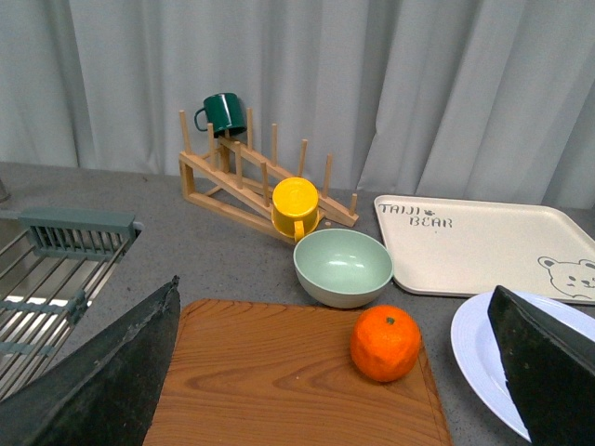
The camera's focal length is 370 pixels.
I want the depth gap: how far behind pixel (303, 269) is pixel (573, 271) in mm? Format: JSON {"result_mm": 84}
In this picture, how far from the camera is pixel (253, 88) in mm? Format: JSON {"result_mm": 700}
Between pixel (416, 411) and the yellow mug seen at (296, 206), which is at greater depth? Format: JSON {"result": "yellow mug seen at (296, 206)"}
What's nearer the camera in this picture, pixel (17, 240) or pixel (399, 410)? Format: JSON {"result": "pixel (399, 410)"}
